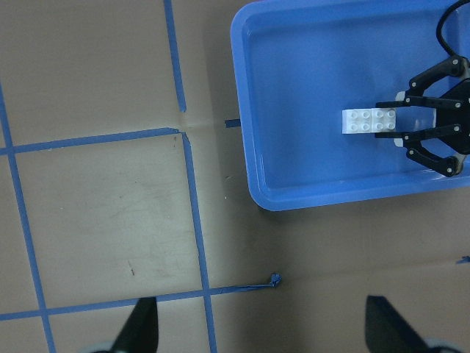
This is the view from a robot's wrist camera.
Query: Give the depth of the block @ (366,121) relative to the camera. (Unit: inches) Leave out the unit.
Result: 17.8
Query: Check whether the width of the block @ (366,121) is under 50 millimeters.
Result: yes
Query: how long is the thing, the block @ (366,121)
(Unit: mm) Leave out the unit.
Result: 69
